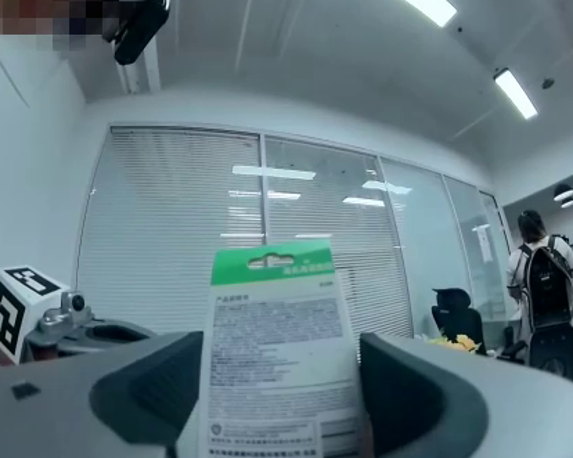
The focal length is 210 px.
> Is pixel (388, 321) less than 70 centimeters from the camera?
No
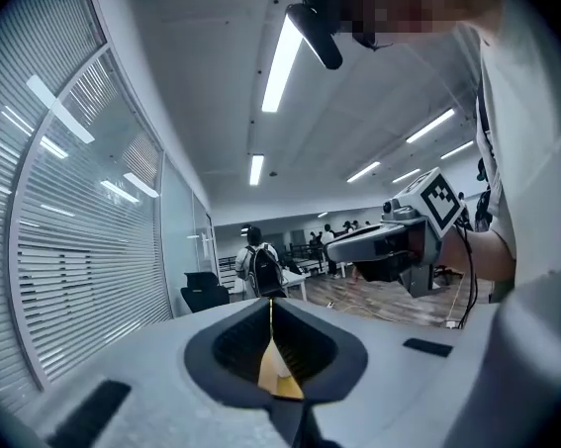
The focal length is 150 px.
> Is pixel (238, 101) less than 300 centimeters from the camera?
Yes
